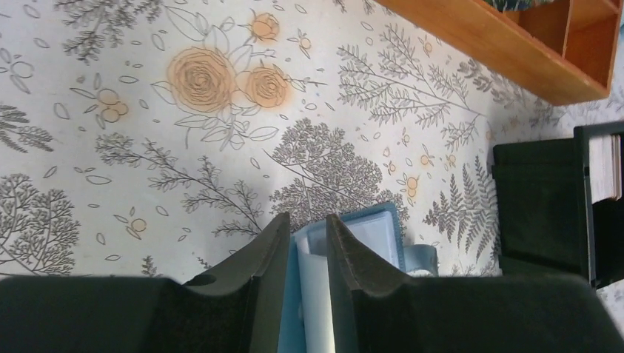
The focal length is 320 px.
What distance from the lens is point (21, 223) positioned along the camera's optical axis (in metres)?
0.157

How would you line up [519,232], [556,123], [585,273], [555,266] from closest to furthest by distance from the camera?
[585,273] → [555,266] → [519,232] → [556,123]

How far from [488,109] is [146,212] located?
30.6 cm

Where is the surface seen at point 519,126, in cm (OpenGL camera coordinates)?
(21.6, 5.2, -32.8)

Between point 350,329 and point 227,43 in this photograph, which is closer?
point 350,329

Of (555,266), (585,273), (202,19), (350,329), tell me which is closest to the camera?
(350,329)

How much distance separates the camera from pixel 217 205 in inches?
7.78

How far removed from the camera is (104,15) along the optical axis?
0.171 meters

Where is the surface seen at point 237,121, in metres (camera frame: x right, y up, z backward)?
(-0.048, 0.035, -0.203)

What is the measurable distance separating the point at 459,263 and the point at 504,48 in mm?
194

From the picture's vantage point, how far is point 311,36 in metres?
0.225

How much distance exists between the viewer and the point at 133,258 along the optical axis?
0.583 ft

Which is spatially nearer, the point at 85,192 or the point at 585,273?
the point at 85,192

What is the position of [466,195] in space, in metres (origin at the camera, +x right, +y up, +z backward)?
(0.144, -0.017, -0.295)

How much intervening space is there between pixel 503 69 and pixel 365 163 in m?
0.181

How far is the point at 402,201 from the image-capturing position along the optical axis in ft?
0.858

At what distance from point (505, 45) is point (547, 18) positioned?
6.6 centimetres

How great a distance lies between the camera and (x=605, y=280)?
0.323 m

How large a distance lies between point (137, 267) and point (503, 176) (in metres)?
0.308

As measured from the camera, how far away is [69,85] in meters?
0.164

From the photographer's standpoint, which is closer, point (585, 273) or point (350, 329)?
point (350, 329)

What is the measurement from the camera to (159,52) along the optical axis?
0.183 metres

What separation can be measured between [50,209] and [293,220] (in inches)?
5.32
